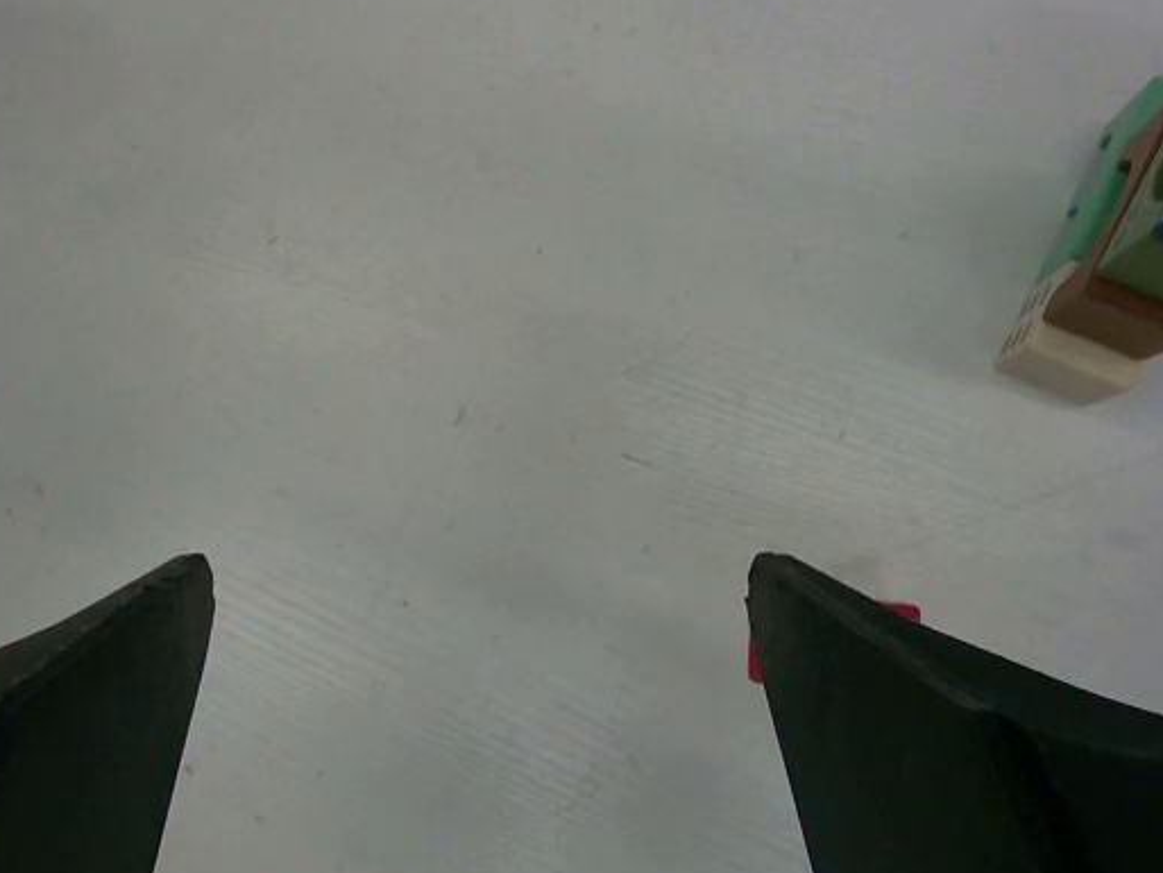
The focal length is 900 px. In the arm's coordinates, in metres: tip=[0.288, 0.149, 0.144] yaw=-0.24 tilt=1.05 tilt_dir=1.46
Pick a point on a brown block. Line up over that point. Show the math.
Brown block: at (1093, 309)
Where the gripper would land: (587, 574)
Gap right in the picture ≈ 0.138 m
Gap up in the picture ≈ 0.067 m
Picture right, in the arm's axes = (cos(yaw), sin(yaw)) = (cos(-0.24), sin(-0.24)) = (0.971, -0.238)
Picture up, in the arm's axes = (-sin(yaw), cos(yaw)) = (0.238, 0.971)
Move = gap right × picture right + gap up × picture up = 0.138 × (0.971, -0.238) + 0.067 × (0.238, 0.971) = (0.150, 0.032) m
Target = tip + move = (0.288, 0.149) + (0.150, 0.032) = (0.438, 0.181) m
Length of the move = √(0.150² + 0.032²) = 0.153 m
Lined up before the move (within 0.02 m)? 0.153 ≥ 0.02, so no
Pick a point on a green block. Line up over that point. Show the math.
Green block: at (1098, 196)
Where the gripper would land: (587, 574)
Gap right in the picture ≈ 0.152 m
Gap up in the picture ≈ 0.107 m
Picture right, in the arm's axes = (cos(yaw), sin(yaw)) = (cos(-0.24), sin(-0.24)) = (0.971, -0.238)
Picture up, in the arm's axes = (-sin(yaw), cos(yaw)) = (0.238, 0.971)
Move = gap right × picture right + gap up × picture up = 0.152 × (0.971, -0.238) + 0.107 × (0.238, 0.971) = (0.173, 0.068) m
Target = tip + move = (0.288, 0.149) + (0.173, 0.068) = (0.461, 0.217) m
Length of the move = √(0.173² + 0.068²) = 0.186 m
Lined up before the move (within 0.02 m)? 0.186 ≥ 0.02, so no
